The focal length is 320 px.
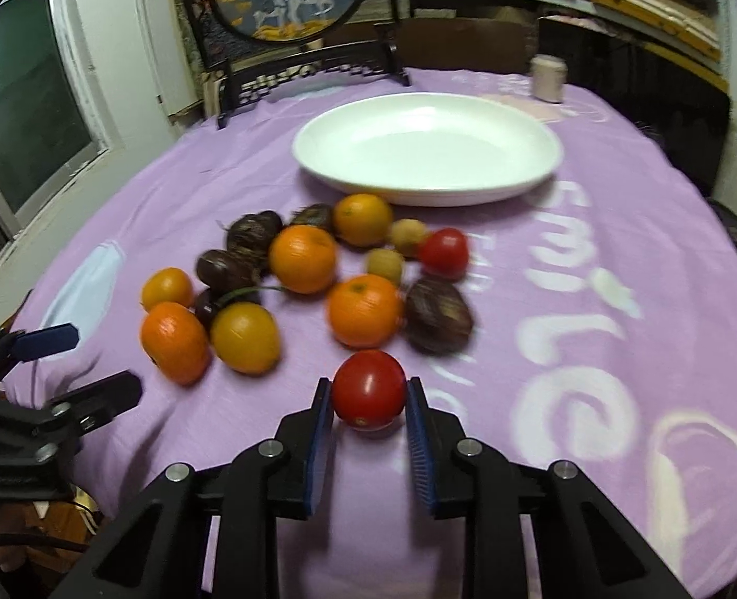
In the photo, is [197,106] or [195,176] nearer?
[195,176]

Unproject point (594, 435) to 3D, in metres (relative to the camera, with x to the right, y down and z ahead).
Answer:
(0.104, 0.062, 0.111)

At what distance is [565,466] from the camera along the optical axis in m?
0.06

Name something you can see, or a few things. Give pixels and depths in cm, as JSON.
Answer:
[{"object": "dark brown fruit", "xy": [438, 315], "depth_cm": 14.7}, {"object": "purple tablecloth", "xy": [610, 237], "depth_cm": 19.4}, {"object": "white plate", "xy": [543, 137], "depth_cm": 25.8}, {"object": "red tomato", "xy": [369, 389], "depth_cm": 10.9}]

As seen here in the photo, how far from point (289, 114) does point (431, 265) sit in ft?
1.50

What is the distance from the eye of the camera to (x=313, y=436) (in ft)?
0.27

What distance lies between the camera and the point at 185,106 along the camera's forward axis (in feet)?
3.94

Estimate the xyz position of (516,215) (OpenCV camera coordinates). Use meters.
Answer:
(0.114, -0.065, 0.224)

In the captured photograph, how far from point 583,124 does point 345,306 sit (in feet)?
1.52

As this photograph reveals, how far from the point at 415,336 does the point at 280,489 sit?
10.4 cm

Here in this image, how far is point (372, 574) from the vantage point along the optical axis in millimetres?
90

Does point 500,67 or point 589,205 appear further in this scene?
point 500,67

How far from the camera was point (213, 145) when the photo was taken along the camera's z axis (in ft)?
1.44

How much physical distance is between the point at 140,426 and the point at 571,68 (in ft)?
12.34

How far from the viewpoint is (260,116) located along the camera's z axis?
46.6 cm

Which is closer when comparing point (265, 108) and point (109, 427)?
point (109, 427)

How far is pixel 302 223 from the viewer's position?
8.27 inches

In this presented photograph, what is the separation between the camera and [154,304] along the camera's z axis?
18.0 cm
